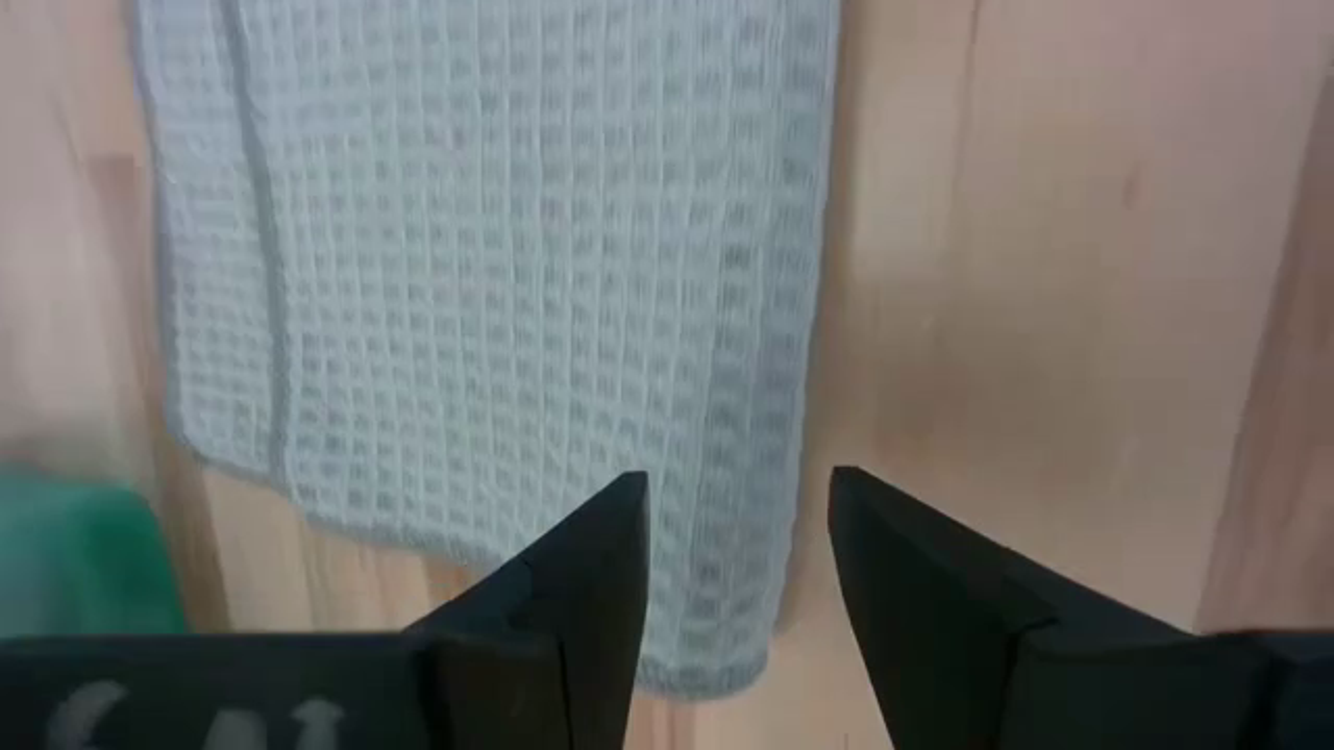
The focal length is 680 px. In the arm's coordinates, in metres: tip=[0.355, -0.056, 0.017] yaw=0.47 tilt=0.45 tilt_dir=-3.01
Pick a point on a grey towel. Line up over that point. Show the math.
Grey towel: at (492, 186)
Where the gripper would land: (776, 459)
Gap right in the image ~ -0.064 m
Gap up in the image ~ 0.053 m
Image right, in the arm's axes = (cos(yaw), sin(yaw)) = (cos(0.47), sin(0.47)) = (0.892, 0.453)
Image up, in the arm's axes = (-sin(yaw), cos(yaw)) = (-0.453, 0.892)
Move = gap right * image right + gap up * image up = -0.064 * (0.892, 0.453) + 0.053 * (-0.453, 0.892) = (-0.081, 0.018) m
Target = tip + move = (0.355, -0.056) + (-0.081, 0.018) = (0.274, -0.038) m
Length of the move = sqrt((-0.081)**2 + 0.018**2) = 0.083 m
Lined up to begin with (within 0.02 m)? 0.083 >= 0.02, so no
